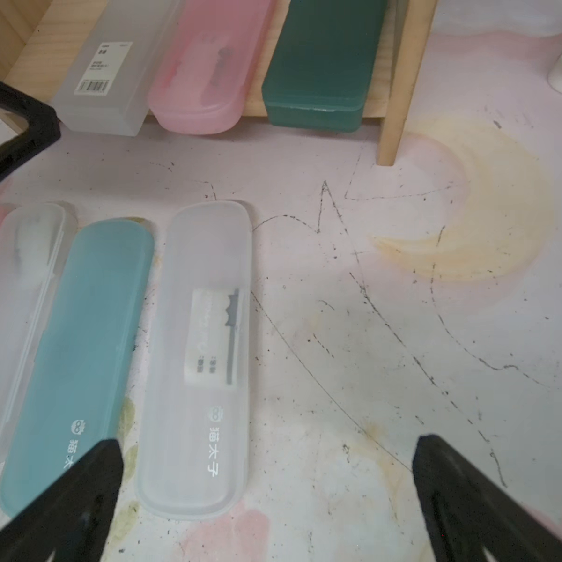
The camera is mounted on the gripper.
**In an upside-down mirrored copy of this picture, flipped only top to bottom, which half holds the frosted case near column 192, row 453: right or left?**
left

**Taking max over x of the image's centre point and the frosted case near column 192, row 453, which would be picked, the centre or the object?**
the centre

